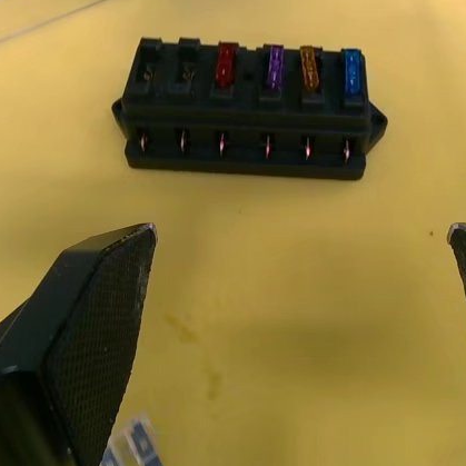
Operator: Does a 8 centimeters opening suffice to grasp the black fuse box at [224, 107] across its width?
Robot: Yes.
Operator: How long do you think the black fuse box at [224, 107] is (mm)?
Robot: 103 millimeters.
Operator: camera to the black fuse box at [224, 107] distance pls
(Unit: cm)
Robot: 15.8 centimeters.
